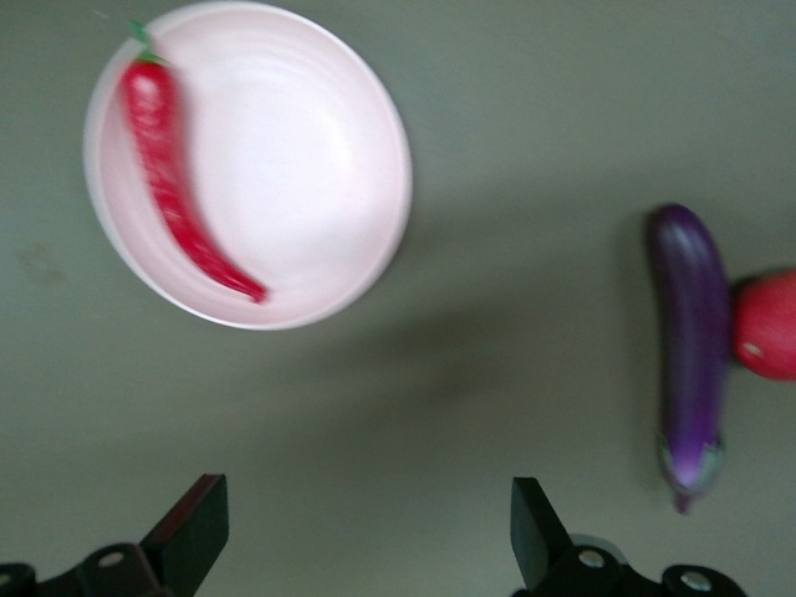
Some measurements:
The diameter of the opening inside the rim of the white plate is 7 in.
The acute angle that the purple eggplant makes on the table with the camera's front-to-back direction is 9 degrees.
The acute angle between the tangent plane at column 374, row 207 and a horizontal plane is 26 degrees.
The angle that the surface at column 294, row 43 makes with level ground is 36 degrees.
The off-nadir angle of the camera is 14 degrees.
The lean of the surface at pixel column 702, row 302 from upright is 72 degrees.
